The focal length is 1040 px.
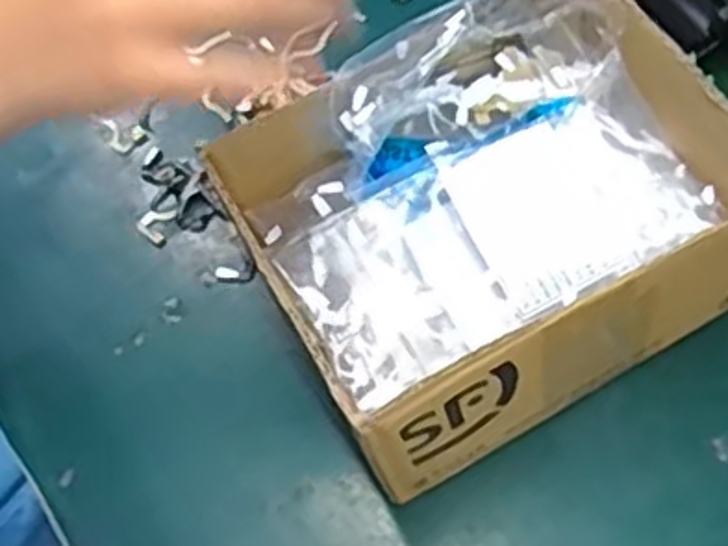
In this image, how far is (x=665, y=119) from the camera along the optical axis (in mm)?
441

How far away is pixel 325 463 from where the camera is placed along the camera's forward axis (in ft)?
1.531

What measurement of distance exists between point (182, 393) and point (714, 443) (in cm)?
24.5

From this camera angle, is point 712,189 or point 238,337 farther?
point 238,337

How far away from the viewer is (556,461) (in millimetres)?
454

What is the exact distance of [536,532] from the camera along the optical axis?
0.441m

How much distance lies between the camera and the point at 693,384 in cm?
45.9

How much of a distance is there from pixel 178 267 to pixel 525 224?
0.637ft

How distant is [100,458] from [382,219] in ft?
0.569

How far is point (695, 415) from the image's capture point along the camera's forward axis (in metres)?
0.452

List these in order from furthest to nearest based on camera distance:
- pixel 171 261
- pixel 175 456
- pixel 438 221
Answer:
pixel 171 261 > pixel 175 456 > pixel 438 221

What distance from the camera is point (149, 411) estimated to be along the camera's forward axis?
49.5 cm

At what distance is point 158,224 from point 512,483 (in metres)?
0.222

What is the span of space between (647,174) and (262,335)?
197 millimetres

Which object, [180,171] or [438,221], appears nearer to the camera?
[438,221]

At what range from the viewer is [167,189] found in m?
0.551

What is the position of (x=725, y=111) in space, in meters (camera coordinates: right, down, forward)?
(0.148, -0.066, 0.412)

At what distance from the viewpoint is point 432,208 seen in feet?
1.406

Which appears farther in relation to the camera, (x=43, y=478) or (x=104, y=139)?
(x=104, y=139)

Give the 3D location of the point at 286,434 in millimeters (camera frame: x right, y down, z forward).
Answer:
(-34, 73, 477)

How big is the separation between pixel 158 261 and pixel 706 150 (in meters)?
0.272

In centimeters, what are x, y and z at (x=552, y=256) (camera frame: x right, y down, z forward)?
(7.6, -0.7, 41.1)

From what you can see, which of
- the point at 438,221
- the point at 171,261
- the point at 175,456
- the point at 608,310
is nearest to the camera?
the point at 608,310
